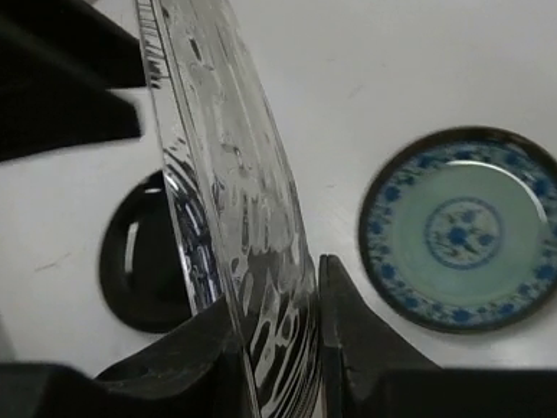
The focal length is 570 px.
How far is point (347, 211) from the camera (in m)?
0.436
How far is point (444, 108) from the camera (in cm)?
44.3
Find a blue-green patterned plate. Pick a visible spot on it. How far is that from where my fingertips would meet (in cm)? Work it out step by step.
Where the fingertips would meet: at (296, 267), depth: about 14.9 cm
Blue-green patterned plate: at (471, 221), depth: about 39.6 cm
Ahead = object depth - fingertip depth = 39.6 - 14.9 = 24.7 cm
Right of the fingertips: about 11.2 cm
Down from the fingertips: about -0.1 cm
Straight-line distance = sqrt(ahead^2 + right^2 + down^2) = sqrt(24.7^2 + 11.2^2 + (-0.1)^2) = 27.1 cm
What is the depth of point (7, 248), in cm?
55.7
